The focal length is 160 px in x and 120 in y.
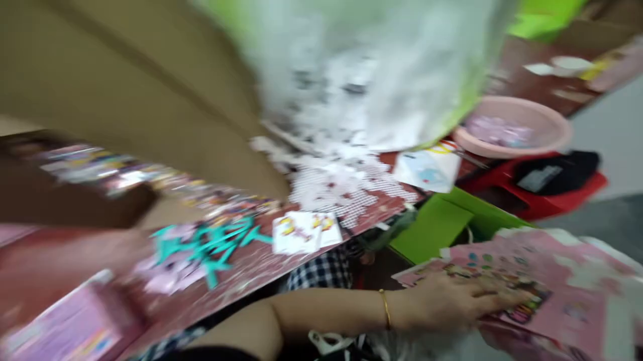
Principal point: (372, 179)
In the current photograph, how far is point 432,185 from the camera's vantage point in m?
0.404

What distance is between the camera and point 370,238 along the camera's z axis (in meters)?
0.588

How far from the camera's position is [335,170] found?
0.411 metres

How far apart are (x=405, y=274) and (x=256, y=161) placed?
457 millimetres

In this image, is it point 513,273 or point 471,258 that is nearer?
point 513,273

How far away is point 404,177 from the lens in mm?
421

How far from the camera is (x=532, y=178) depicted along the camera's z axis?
1.684 ft

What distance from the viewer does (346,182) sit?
0.407m

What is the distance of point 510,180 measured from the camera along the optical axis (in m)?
0.598

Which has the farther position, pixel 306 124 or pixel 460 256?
pixel 306 124

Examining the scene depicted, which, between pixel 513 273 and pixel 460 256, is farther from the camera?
pixel 460 256

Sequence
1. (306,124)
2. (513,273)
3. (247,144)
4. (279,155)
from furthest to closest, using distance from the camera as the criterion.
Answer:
(306,124), (279,155), (247,144), (513,273)

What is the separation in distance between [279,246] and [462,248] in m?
0.437

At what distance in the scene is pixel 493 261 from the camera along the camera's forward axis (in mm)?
333

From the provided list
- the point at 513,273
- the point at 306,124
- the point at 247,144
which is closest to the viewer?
the point at 513,273

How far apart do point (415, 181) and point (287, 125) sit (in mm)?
398

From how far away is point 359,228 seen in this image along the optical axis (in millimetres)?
373

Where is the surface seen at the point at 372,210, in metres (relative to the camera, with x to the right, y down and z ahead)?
(0.001, 0.103, 0.395)

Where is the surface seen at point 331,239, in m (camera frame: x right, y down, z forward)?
(-0.088, 0.176, 0.350)

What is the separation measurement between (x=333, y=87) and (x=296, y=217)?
394 mm

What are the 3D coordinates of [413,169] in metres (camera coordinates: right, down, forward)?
(0.113, -0.035, 0.428)

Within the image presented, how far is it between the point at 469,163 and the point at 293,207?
1.594 ft

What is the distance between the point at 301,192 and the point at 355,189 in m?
0.132
